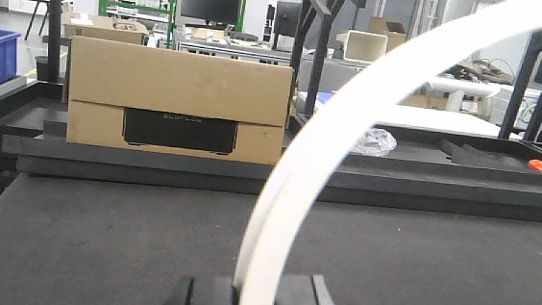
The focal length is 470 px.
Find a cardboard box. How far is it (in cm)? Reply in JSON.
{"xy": [164, 101], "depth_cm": 99.4}
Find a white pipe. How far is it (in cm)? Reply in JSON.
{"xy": [327, 138], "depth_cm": 9.6}
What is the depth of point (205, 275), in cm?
74.6
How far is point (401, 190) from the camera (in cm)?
110.8
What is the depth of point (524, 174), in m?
1.341
